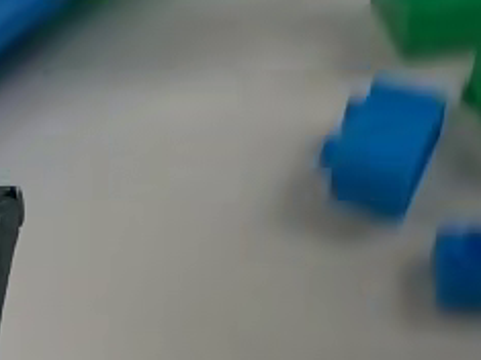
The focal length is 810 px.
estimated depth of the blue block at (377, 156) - 19.7 cm
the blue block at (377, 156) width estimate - 2.4 cm
